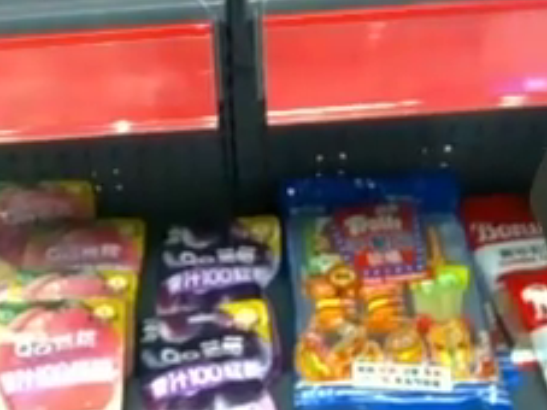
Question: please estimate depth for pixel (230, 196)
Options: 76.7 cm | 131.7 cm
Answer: 76.7 cm

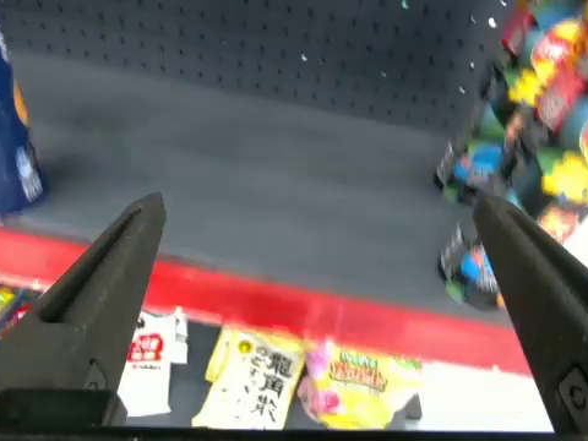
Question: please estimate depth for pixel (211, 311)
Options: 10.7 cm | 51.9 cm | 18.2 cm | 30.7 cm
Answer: 30.7 cm

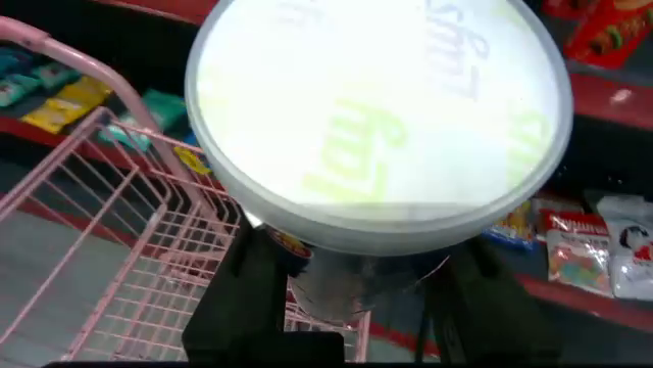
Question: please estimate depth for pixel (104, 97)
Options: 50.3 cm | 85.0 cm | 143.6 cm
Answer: 85.0 cm

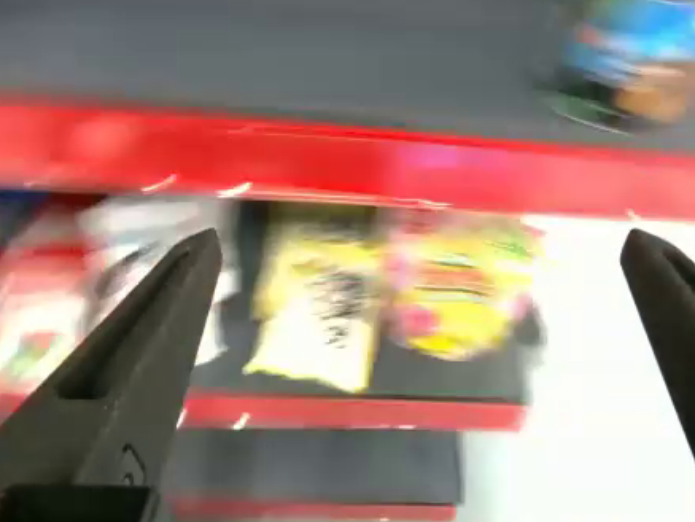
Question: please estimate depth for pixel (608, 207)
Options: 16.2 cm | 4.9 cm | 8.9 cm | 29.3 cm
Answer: 29.3 cm

